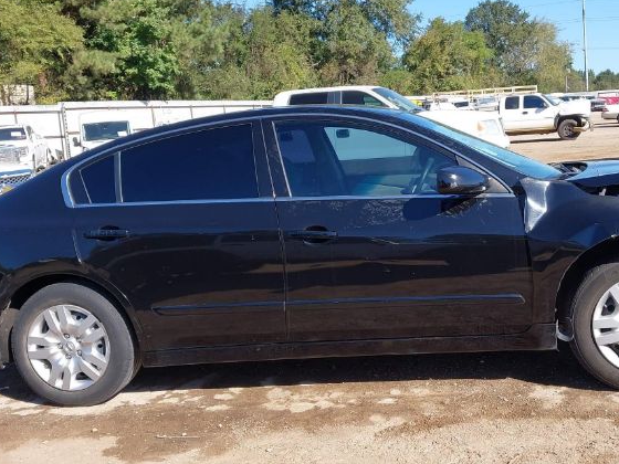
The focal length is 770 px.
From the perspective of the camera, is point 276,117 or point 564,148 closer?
point 276,117

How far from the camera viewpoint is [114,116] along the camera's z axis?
3125 centimetres

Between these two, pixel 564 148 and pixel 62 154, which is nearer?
pixel 564 148

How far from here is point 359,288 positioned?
424 cm

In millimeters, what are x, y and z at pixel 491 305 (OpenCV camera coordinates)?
(996, 403, 4182)

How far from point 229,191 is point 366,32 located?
65.1m

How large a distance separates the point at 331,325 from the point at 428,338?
547 mm

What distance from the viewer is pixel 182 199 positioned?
14.8 ft

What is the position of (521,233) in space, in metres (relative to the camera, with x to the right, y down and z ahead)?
(1.15, 0.01, 4.12)

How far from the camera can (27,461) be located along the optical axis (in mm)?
4064

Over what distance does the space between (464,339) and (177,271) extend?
5.44 ft

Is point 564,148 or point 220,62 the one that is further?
point 220,62

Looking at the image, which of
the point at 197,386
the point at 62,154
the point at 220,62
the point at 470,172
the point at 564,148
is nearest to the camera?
the point at 470,172

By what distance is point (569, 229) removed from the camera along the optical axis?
407 cm

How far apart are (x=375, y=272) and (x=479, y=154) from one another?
895 millimetres

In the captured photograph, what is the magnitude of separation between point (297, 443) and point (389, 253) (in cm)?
110

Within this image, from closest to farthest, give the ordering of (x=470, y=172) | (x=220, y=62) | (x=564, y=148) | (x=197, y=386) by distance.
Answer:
(x=470, y=172) → (x=197, y=386) → (x=564, y=148) → (x=220, y=62)

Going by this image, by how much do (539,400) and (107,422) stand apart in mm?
2418

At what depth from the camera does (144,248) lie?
14.6 ft

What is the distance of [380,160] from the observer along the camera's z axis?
4.40 metres

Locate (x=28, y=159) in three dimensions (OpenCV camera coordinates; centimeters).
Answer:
(-775, -201, 2188)

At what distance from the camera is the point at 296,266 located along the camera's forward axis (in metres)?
4.28

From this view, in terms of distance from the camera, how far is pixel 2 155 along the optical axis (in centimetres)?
2151
